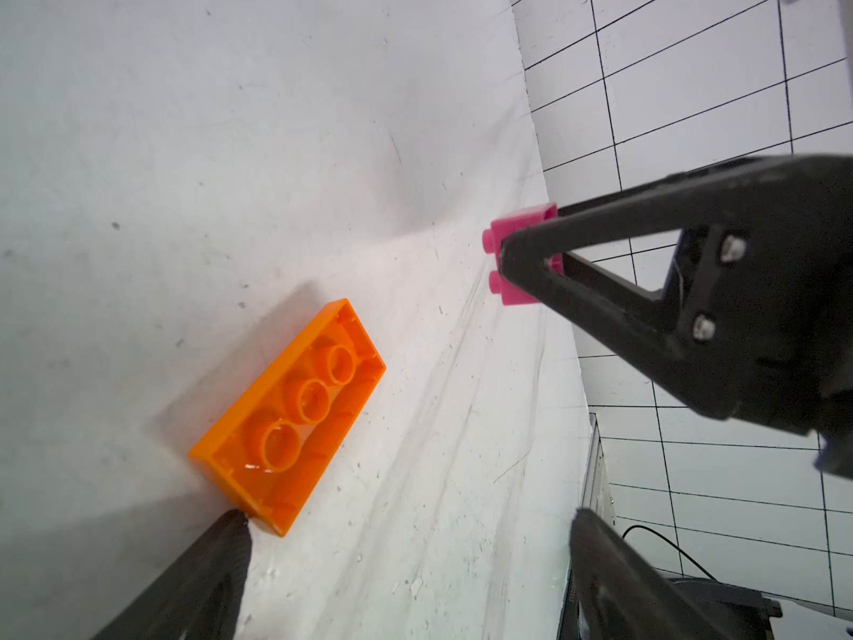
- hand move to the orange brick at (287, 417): left: 3 centimetres, up: 2 centimetres, forward: 2 centimetres
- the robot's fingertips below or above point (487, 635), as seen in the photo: above
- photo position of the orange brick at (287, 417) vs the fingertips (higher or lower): higher
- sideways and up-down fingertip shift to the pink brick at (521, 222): right: 4 centimetres, up: 6 centimetres
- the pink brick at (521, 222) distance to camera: 14 centimetres
